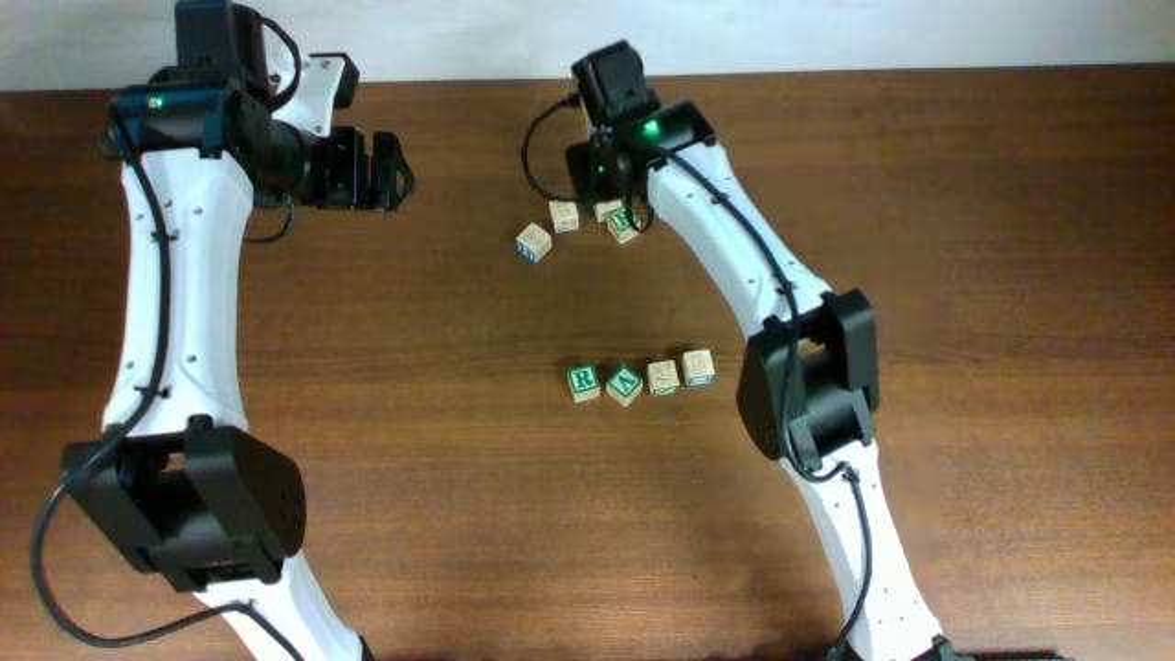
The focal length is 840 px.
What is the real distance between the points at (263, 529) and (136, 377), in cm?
11.0
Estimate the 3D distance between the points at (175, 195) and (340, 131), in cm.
21.1
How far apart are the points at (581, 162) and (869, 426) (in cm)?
40.3
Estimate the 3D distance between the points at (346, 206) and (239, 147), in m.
0.16
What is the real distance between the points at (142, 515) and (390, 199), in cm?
32.8
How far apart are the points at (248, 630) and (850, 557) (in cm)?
44.6
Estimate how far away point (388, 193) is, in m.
0.70
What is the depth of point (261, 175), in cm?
61.9
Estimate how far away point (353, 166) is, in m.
0.69
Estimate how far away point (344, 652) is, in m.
0.66
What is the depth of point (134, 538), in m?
0.48
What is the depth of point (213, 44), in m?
0.58
